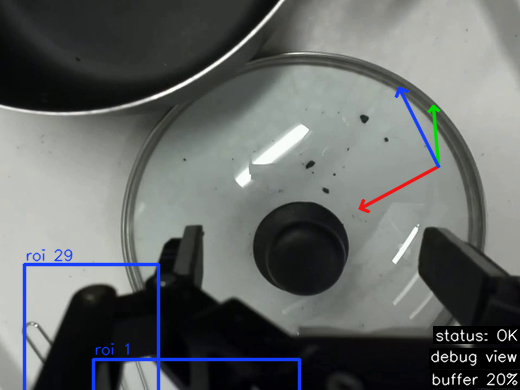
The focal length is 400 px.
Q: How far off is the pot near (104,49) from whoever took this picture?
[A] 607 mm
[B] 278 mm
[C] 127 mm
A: [B] 278 mm
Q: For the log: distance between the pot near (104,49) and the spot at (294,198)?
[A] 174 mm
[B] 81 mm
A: [A] 174 mm
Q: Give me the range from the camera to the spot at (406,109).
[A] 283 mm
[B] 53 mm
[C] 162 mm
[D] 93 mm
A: [A] 283 mm
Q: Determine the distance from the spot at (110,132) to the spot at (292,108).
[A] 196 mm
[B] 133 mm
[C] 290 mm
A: [B] 133 mm
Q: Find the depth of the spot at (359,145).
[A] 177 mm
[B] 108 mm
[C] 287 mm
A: [C] 287 mm
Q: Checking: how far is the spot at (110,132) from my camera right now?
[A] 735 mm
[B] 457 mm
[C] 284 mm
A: [C] 284 mm
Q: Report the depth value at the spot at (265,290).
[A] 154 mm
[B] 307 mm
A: [B] 307 mm
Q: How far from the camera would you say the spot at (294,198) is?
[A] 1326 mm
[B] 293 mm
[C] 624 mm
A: [B] 293 mm
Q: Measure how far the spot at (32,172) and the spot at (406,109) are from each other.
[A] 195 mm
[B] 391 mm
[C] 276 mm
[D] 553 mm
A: [C] 276 mm
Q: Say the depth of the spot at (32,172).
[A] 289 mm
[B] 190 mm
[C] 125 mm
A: [A] 289 mm
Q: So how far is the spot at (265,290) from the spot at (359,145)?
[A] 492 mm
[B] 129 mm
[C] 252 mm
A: [B] 129 mm
